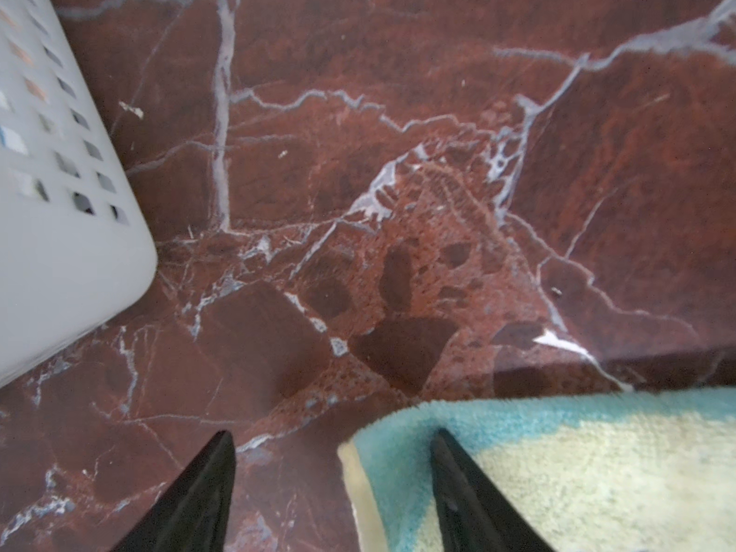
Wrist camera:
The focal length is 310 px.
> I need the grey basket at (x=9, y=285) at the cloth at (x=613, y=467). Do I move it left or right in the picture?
right
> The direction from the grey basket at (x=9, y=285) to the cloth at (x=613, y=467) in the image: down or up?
down
